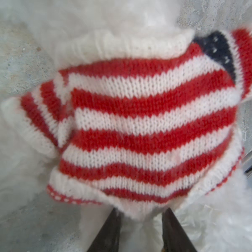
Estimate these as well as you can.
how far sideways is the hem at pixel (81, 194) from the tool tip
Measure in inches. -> 1.2 to the left
